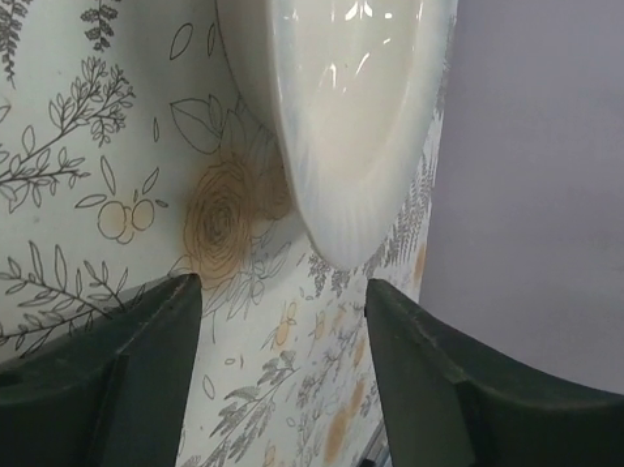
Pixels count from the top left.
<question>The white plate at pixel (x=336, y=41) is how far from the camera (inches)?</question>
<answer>Approximately 8.1 inches</answer>
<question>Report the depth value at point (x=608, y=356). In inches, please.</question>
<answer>Approximately 20.6 inches</answer>
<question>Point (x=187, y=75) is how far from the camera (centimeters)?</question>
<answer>Approximately 13.4 centimeters</answer>
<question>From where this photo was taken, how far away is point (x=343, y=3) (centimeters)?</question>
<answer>Approximately 20.1 centimeters</answer>
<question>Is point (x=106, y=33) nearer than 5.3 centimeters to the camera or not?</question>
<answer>No</answer>
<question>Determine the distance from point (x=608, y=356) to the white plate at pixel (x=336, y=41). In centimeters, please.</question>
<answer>Approximately 47.2 centimeters</answer>
